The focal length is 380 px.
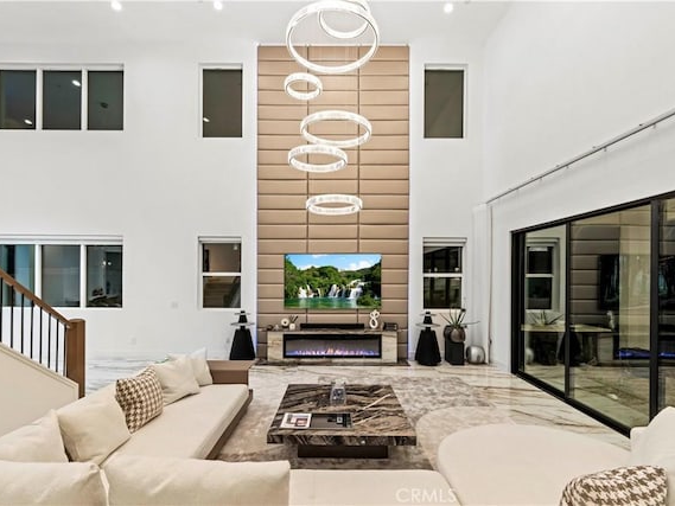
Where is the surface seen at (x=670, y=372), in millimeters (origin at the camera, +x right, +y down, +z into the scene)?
(2760, 992, 3185)

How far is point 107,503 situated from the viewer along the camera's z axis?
4.58 feet

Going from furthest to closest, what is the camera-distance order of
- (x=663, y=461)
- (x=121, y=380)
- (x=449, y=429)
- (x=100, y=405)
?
(x=449, y=429), (x=121, y=380), (x=100, y=405), (x=663, y=461)

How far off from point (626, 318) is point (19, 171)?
9.12 m

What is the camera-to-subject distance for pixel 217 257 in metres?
6.91

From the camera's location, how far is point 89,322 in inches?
264

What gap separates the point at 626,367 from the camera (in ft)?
12.1

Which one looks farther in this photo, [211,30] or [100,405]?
[211,30]

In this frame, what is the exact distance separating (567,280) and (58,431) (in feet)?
16.2

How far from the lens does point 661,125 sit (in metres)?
3.17

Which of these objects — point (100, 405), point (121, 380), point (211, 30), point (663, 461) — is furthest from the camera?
point (211, 30)

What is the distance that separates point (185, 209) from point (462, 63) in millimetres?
5616

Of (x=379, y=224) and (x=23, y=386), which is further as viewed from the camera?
(x=379, y=224)

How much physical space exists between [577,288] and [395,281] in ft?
9.80

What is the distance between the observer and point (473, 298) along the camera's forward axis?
6.84 metres

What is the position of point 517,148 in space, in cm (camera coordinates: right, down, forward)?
(264, -153, 562)

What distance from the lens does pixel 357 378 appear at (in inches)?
214

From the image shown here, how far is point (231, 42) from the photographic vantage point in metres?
6.84

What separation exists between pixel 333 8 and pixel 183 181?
461 centimetres

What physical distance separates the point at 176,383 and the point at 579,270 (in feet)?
14.3

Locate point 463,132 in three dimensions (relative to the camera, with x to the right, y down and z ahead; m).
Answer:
(2.29, -2.21, 6.99)

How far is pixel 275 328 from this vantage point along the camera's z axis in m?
6.48

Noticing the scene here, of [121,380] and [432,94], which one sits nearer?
[121,380]
